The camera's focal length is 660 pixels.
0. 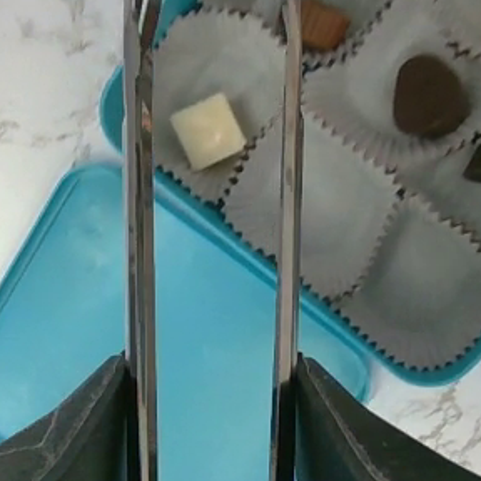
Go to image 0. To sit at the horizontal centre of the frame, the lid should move right.
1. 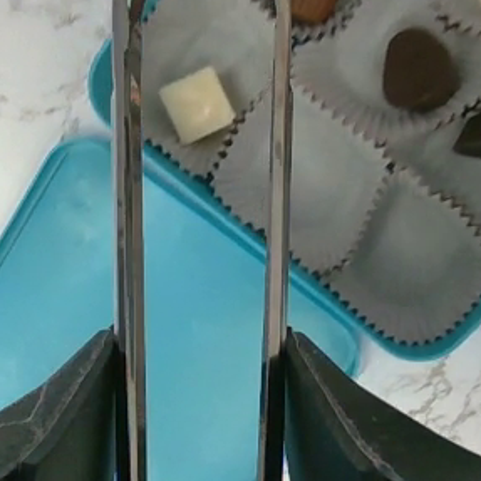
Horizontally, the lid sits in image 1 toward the left.
